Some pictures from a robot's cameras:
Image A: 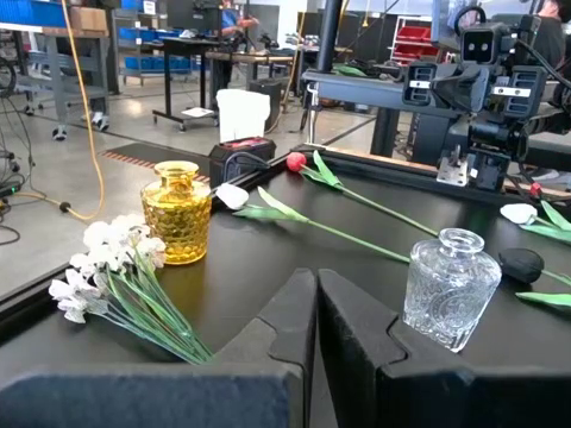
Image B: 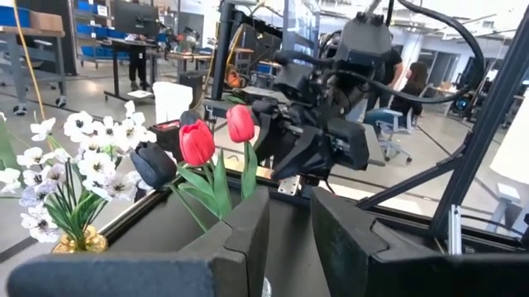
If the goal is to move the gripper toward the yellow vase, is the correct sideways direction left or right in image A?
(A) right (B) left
B

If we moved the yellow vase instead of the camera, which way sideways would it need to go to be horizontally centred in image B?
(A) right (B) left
A

